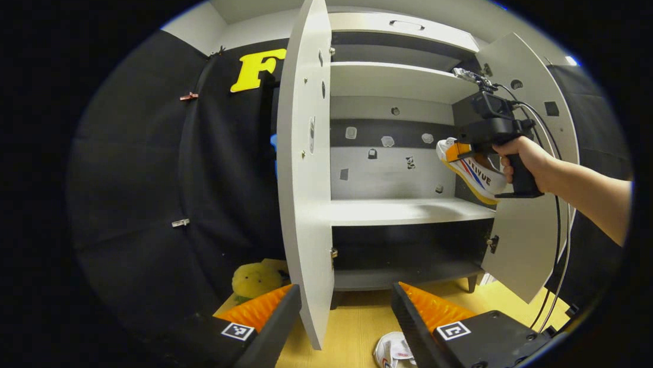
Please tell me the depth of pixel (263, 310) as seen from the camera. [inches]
3.7 inches
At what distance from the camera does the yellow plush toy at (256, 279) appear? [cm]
47.2 centimetres
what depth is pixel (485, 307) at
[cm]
28.7 centimetres
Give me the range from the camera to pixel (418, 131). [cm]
62.4 centimetres
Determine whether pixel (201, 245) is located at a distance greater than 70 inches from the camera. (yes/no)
no
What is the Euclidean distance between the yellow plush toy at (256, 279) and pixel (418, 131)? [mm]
793 millimetres
